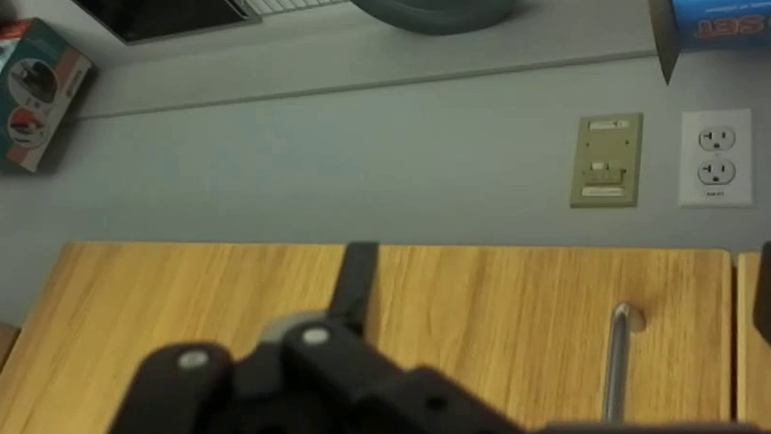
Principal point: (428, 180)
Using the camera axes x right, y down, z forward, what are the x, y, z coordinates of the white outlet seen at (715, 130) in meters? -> (0.297, -0.049, 0.723)
